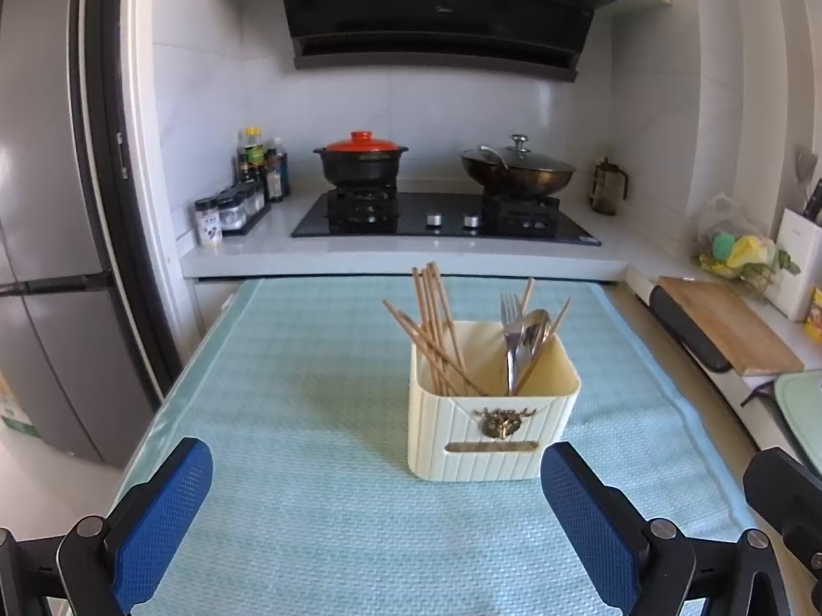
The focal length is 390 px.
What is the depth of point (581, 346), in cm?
59.3
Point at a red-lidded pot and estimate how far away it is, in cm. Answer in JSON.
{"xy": [365, 161], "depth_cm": 91.1}
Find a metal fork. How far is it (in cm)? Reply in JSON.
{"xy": [510, 302], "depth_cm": 41.8}
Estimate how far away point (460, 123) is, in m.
1.135
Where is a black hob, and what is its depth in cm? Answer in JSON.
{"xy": [386, 210], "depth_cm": 98.1}
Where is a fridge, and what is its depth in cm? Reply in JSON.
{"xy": [67, 256], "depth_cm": 74.2}
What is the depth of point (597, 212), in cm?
111.3
